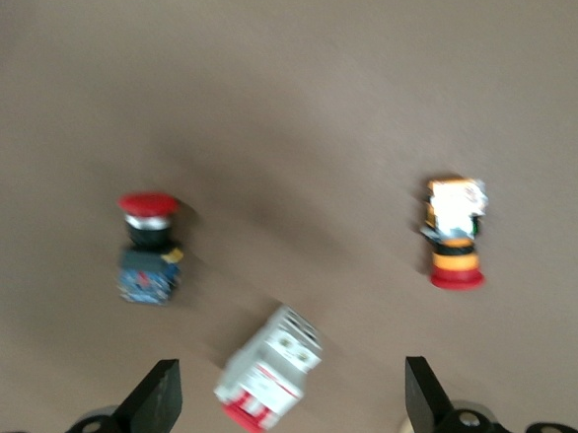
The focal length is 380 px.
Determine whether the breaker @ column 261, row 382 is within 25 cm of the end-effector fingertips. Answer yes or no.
yes
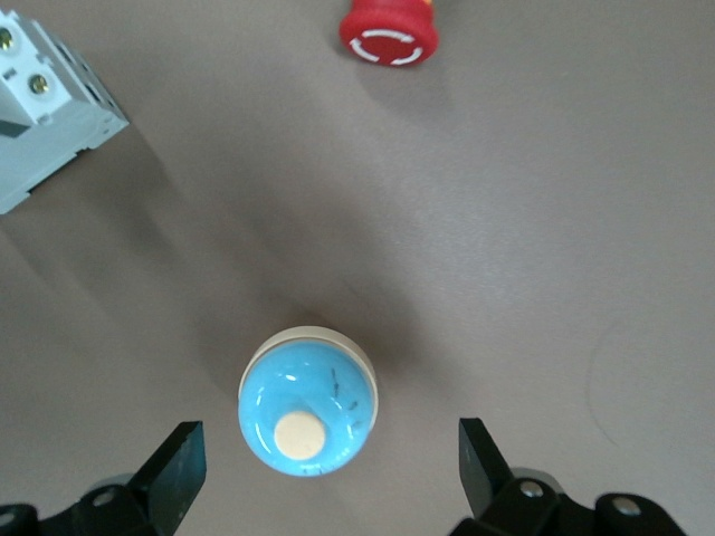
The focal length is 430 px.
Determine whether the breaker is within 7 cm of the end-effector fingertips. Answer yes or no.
no
